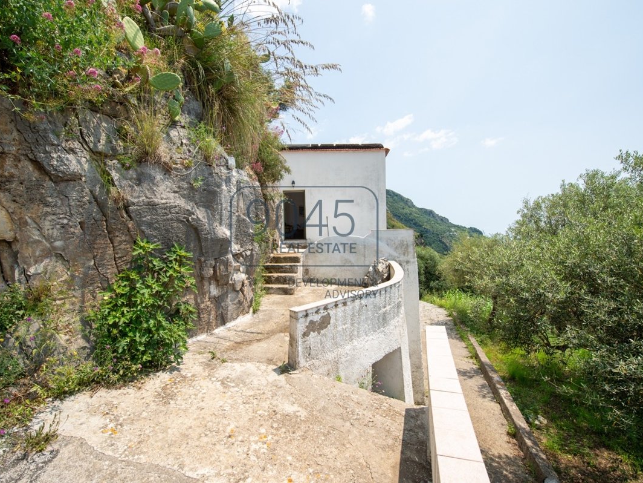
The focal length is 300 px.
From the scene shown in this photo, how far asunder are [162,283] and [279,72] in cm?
481

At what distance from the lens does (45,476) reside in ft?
6.95

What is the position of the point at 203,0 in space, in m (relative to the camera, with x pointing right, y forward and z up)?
(-1.93, 4.87, 3.92)

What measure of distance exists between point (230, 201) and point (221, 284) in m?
1.43

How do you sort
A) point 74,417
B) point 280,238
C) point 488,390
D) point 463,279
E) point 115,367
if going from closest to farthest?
1. point 74,417
2. point 115,367
3. point 488,390
4. point 280,238
5. point 463,279

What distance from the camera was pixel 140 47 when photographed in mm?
3798

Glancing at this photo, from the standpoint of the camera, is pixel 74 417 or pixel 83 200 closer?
pixel 74 417

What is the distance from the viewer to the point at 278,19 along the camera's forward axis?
552 centimetres

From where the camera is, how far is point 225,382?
11.3 feet

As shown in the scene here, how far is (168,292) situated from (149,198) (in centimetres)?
126

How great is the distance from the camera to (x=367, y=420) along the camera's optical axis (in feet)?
11.0

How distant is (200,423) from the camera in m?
2.82

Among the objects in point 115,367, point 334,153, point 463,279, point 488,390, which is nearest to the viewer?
point 115,367

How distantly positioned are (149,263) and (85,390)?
1491 mm

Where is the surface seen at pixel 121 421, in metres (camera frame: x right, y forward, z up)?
(-1.84, 2.70, -1.65)

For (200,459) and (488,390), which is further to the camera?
(488,390)

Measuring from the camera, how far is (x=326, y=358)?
13.8 feet

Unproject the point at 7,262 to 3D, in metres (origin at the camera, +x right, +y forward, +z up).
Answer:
(-3.12, 2.86, -0.21)

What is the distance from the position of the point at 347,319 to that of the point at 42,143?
4.24 m

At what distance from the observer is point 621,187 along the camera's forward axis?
26.6 ft

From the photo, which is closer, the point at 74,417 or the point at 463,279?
the point at 74,417

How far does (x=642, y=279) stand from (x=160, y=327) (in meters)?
5.32

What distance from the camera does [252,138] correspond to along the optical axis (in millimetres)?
5934
